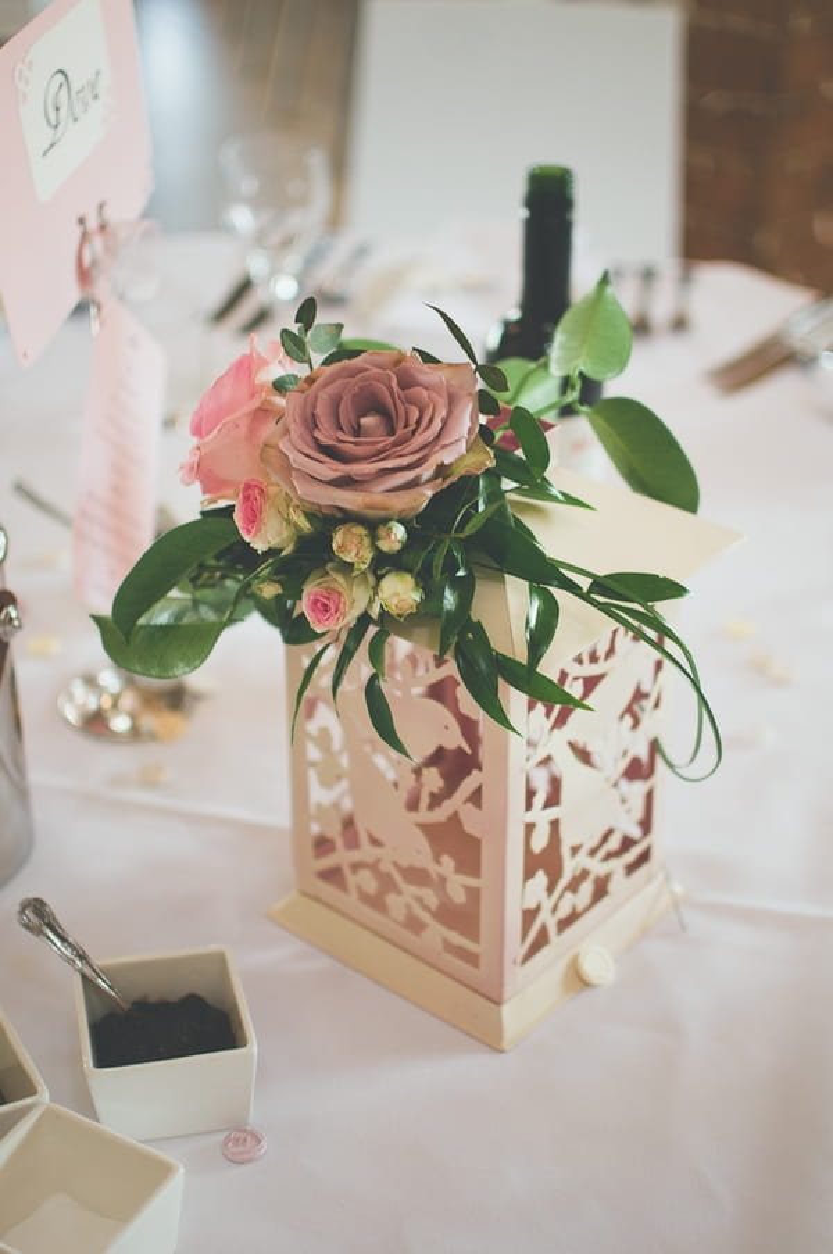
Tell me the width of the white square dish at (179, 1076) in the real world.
Around 3.0 inches, I'd say.
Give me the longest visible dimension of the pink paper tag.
It comes to about 6.4 inches.
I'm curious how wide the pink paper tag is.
It's about 1.6 inches across.
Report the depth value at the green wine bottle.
Its depth is about 41.6 inches.
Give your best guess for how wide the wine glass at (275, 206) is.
Looks like 3.2 inches.
